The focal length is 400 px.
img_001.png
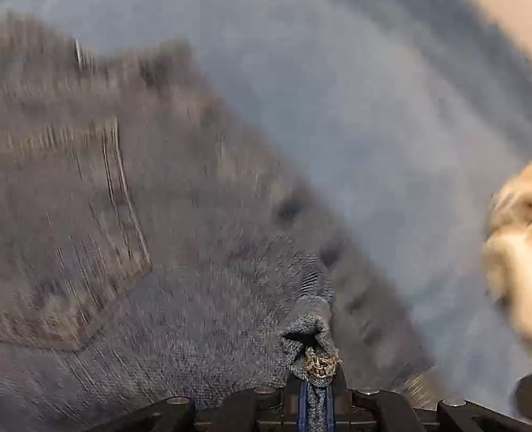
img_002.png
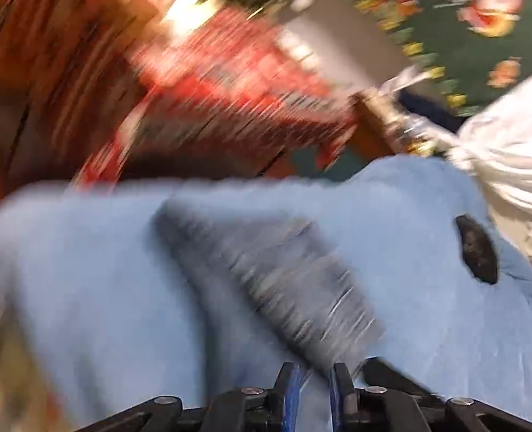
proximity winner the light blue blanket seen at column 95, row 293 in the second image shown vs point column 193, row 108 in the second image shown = light blue blanket seen at column 95, row 293 in the second image shown
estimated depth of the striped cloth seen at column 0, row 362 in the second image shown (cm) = 22.2
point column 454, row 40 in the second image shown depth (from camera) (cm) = 176.1
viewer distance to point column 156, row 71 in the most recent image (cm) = 63.1
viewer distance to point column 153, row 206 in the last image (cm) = 29.7
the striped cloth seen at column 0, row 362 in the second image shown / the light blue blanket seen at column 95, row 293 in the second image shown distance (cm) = 10.5
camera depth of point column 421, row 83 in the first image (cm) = 36.9
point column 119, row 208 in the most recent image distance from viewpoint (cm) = 27.9
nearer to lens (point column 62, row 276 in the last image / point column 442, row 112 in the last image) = point column 62, row 276 in the last image
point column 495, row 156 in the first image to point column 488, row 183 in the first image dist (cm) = 6.8
